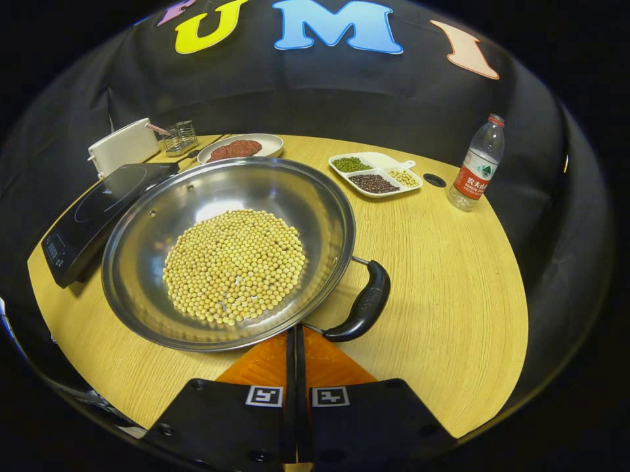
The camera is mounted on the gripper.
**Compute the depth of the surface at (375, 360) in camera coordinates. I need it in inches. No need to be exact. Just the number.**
6

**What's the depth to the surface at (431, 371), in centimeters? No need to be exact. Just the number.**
15

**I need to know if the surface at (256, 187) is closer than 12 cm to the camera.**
No.

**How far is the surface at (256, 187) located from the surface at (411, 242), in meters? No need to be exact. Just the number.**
0.23

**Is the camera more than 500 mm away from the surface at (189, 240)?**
No.

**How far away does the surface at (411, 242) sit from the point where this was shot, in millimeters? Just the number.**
277

